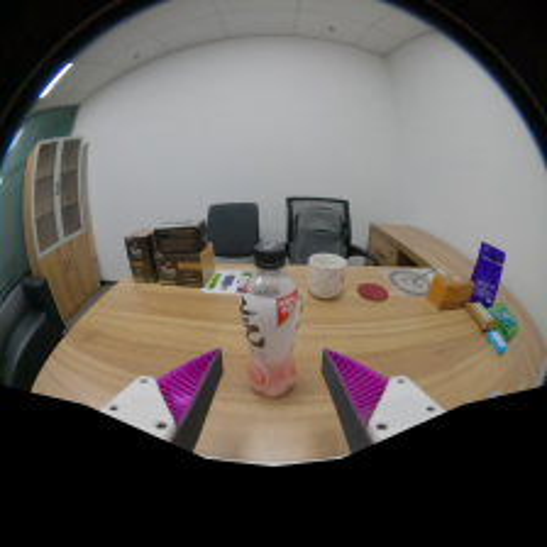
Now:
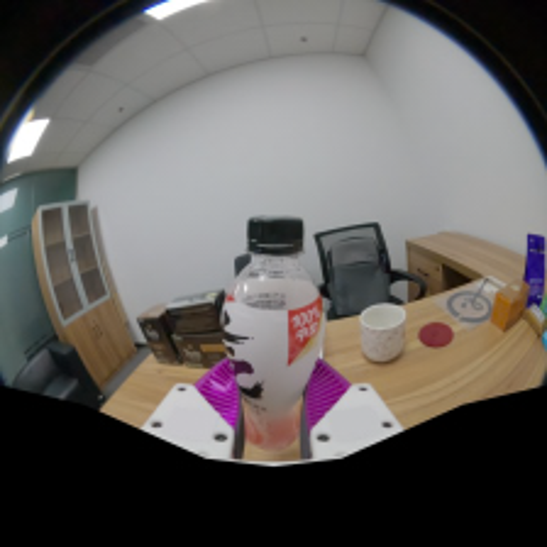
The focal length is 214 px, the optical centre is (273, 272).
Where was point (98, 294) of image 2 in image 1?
[74, 227]
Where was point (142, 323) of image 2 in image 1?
[129, 242]
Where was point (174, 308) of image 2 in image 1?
[162, 229]
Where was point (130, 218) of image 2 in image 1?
[118, 156]
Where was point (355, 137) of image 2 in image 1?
[348, 122]
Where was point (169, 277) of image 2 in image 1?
[144, 215]
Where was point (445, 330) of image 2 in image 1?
[381, 291]
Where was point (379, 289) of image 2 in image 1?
hidden
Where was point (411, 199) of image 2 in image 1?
[386, 189]
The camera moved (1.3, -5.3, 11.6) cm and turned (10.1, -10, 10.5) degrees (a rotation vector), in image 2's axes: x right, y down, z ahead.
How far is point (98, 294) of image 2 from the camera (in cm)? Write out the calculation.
In image 1: (74, 227)
Lens distortion: too large to triangulate
Depth ≈ 170.2 cm
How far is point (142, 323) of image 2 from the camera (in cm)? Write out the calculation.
In image 1: (129, 242)
Lens distortion: too large to triangulate
Depth ≈ 45.8 cm
